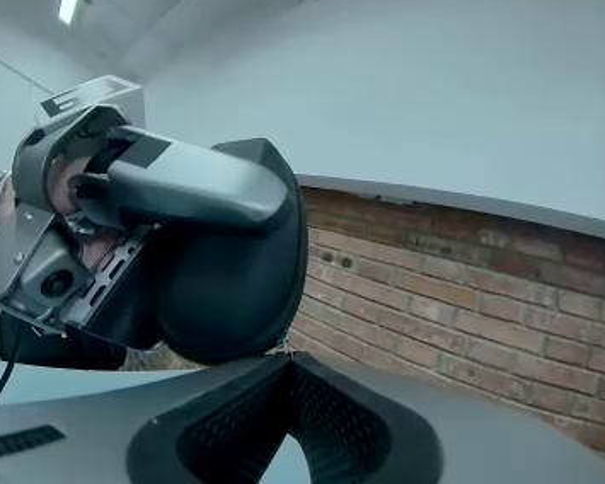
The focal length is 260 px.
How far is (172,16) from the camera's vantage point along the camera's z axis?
2.055m

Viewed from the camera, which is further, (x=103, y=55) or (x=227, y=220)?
(x=103, y=55)

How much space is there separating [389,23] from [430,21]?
0.663ft

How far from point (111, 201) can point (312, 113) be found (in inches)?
39.78

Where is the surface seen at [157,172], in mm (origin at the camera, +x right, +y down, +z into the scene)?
(-57, -27, 91)

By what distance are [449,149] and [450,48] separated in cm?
47.9

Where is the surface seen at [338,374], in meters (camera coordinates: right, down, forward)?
(0.013, 0.048, 0.088)

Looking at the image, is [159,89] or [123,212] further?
[159,89]

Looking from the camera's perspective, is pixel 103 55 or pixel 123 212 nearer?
pixel 123 212

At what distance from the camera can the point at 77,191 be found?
101mm

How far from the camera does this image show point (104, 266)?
123 millimetres

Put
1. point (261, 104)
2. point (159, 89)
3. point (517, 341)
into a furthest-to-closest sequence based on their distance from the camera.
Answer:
point (159, 89), point (261, 104), point (517, 341)

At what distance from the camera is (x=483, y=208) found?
0.599 m

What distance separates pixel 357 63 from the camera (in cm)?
95.1

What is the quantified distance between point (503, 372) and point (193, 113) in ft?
6.564

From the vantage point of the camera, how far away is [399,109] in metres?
0.766

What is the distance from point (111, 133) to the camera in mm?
105

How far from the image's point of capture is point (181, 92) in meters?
1.869

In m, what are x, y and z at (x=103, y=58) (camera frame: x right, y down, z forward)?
(-2.841, -2.603, 2.611)

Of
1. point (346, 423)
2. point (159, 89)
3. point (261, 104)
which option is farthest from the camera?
point (159, 89)

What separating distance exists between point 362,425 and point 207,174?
0.102 meters

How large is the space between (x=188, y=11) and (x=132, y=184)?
321.6 cm

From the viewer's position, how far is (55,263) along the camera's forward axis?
0.088 meters
